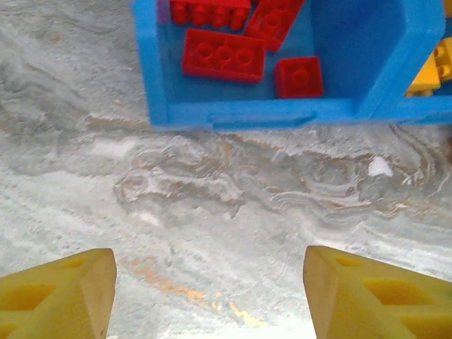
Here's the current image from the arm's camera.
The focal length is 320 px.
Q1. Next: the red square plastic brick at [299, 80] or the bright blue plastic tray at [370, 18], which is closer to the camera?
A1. That would be the bright blue plastic tray.

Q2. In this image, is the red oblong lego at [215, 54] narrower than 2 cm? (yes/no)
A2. no

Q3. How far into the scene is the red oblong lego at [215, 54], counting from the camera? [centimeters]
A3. 25.1 cm from the camera.

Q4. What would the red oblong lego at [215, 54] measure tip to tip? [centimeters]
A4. close to 6.4 cm

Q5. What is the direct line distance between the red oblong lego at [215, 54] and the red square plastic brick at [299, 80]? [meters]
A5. Estimated: 0.070 m.

